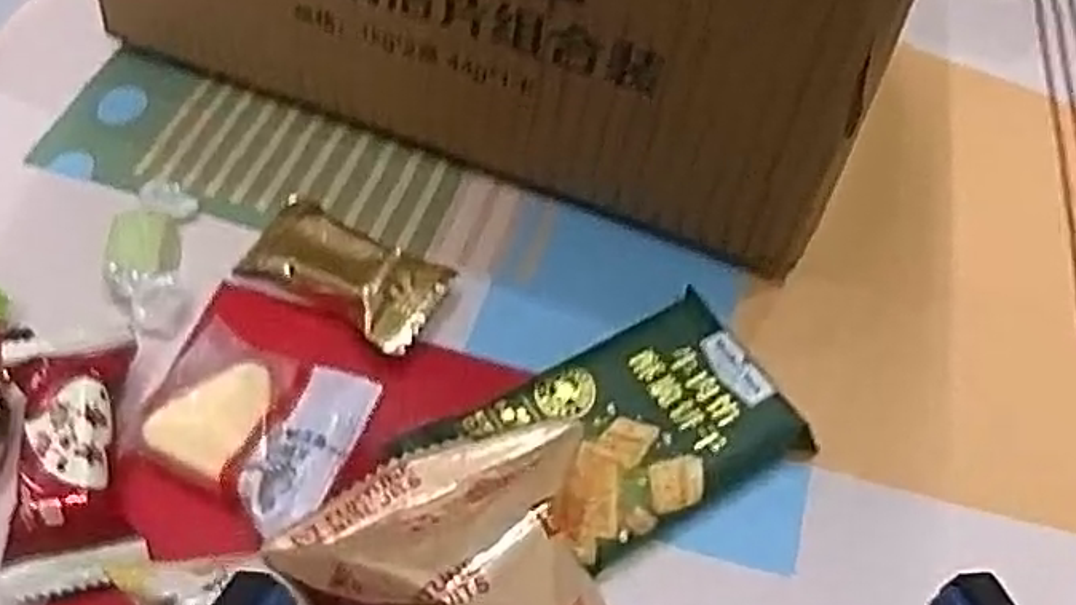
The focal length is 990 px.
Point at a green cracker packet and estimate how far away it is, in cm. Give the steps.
Position in the image: (674, 411)
Edges: (560, 364), (649, 538)
Size in the image = √((649 − 560)² + (538 − 364)²) = 195 px
Physical size ≈ 4.6 cm
Depth = focal length × physical size / size in the image = 990 × 4.6 / 195 = 23.4 cm
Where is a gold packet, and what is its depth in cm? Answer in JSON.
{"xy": [320, 259], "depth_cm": 24.2}
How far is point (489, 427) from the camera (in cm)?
22.1
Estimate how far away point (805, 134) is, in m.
0.225
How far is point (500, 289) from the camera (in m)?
0.256
